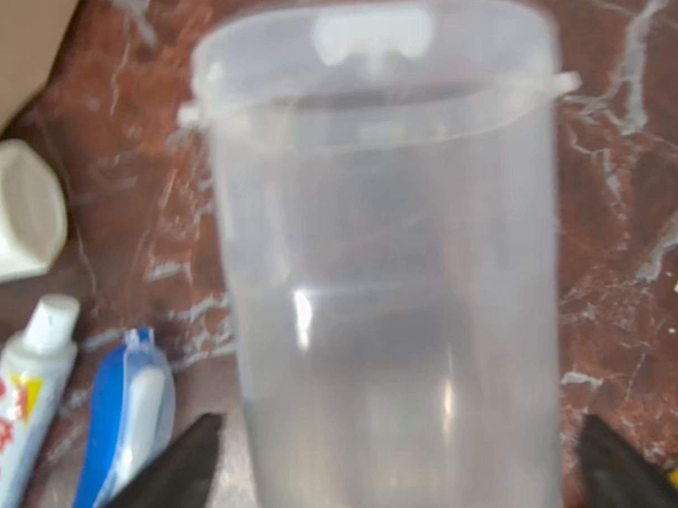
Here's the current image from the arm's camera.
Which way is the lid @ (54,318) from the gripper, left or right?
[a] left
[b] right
[a] left
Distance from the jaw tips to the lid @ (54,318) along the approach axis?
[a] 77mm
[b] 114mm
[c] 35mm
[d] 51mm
[c] 35mm
